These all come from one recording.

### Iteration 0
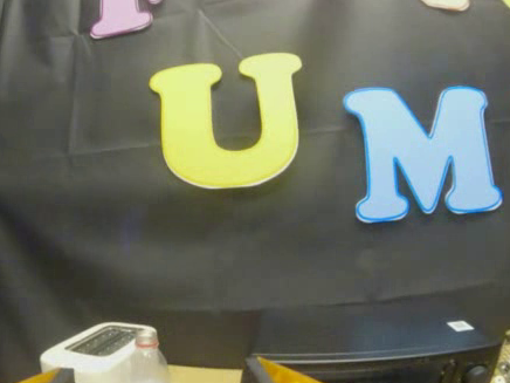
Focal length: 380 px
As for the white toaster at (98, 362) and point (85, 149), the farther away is point (85, 149).
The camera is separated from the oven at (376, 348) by 44.3 cm.

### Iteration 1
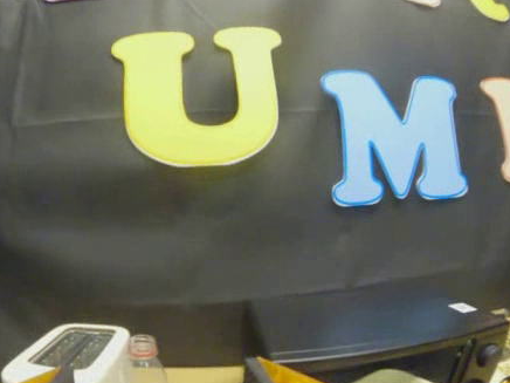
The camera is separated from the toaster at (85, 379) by 35.5 cm.
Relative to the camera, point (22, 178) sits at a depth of 64.0 cm.

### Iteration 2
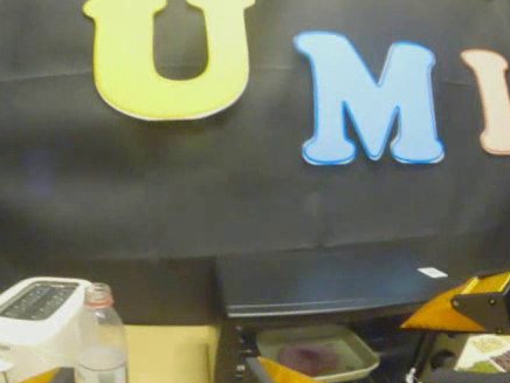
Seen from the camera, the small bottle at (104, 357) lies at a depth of 36.5 cm.

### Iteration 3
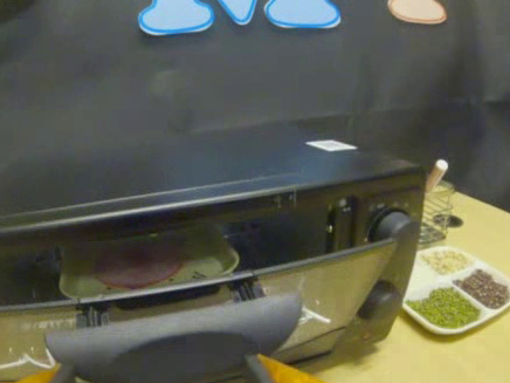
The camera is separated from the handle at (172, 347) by 14.2 cm.
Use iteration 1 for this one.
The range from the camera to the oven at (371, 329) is 45.7 cm.
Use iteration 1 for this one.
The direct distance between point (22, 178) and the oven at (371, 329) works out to 69.1 cm.
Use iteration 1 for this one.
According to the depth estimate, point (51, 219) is 65.9 cm from the camera.
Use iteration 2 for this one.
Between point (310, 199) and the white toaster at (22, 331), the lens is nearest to the white toaster at (22, 331).
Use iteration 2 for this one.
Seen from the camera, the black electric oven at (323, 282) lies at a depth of 49.3 cm.
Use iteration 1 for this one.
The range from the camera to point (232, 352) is 71.9 cm.
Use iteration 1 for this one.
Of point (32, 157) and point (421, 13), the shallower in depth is point (32, 157).
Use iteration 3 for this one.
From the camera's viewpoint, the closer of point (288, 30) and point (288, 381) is point (288, 381).
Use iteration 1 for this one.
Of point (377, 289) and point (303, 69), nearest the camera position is point (377, 289).
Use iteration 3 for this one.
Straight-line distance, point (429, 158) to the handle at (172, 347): 79.3 cm.
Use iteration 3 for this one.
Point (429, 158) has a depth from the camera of 78.5 cm.
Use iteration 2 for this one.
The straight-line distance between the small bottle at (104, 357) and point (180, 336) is 33.9 cm.
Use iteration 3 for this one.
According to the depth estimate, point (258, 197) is 21.6 cm from the camera.
